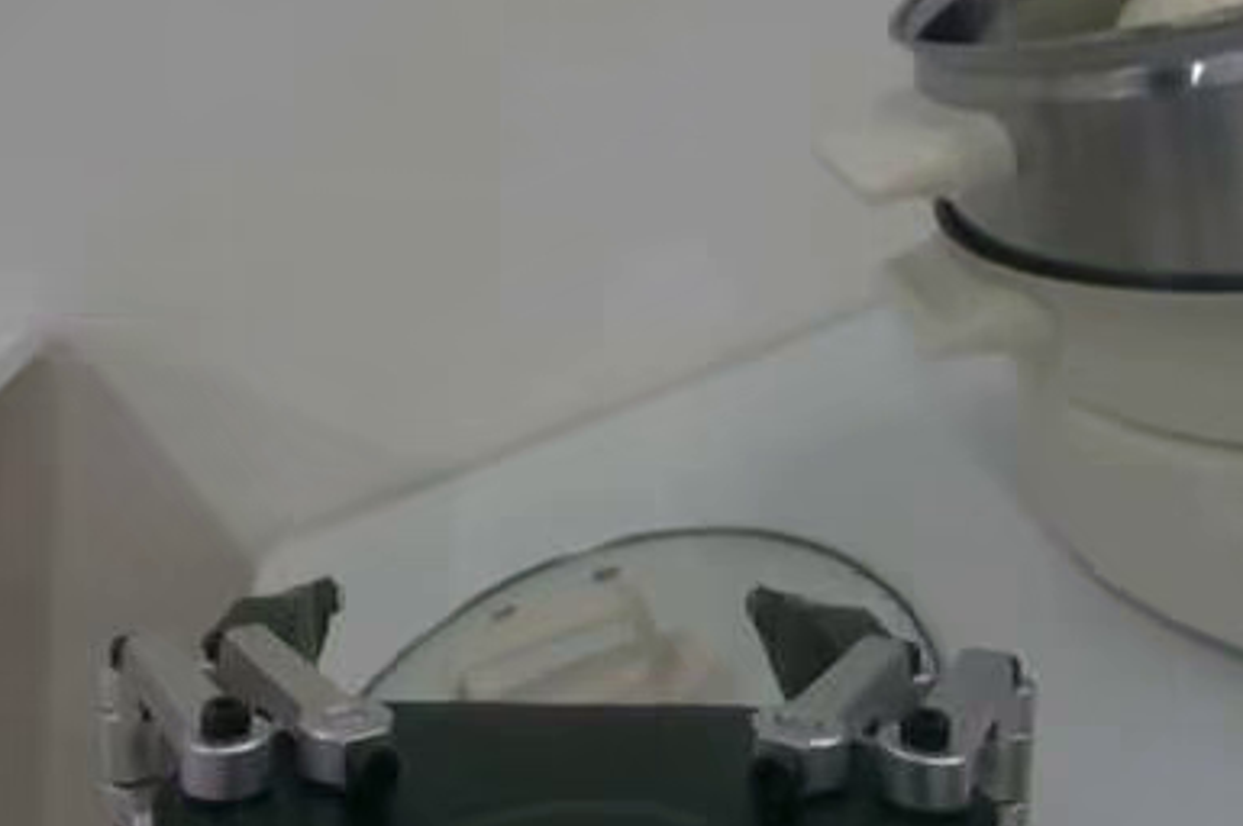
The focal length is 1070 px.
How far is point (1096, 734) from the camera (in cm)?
34.9
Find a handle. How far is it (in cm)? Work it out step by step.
Position in the image: (928, 150)
Opposite edges: (822, 156), (1005, 132)
Span in the image = √((1005 − 822)² + (156 − 132)²) = 185 px
True span ≈ 6.2 cm
Distance from the camera = focal length × true span ÷ span in the image = 1070 × 6.2 ÷ 185 = 35.9 cm
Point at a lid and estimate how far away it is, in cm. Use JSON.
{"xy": [618, 624], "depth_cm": 40.7}
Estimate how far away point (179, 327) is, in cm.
68.7
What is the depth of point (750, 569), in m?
0.495
